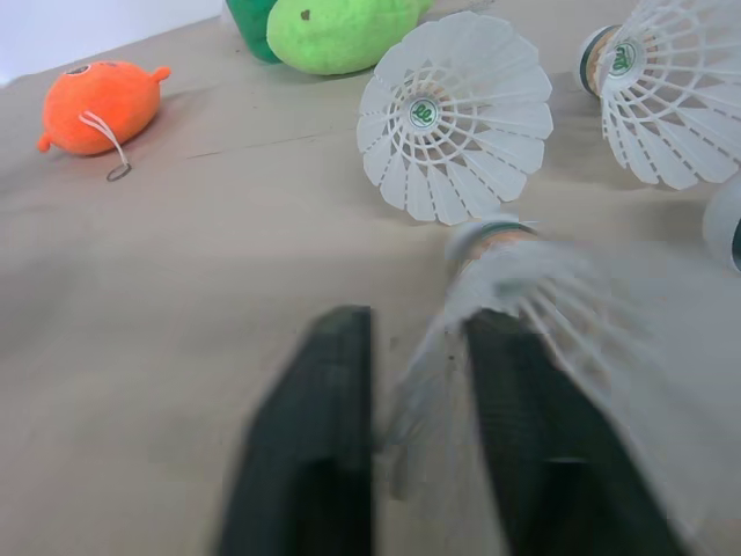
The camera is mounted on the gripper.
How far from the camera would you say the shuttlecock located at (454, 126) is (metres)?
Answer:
Seen from the camera, the shuttlecock located at (454, 126) lies at a depth of 0.171 metres.
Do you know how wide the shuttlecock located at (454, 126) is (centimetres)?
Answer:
A gripper closing on the shuttlecock located at (454, 126) needs an opening of about 7.1 centimetres.
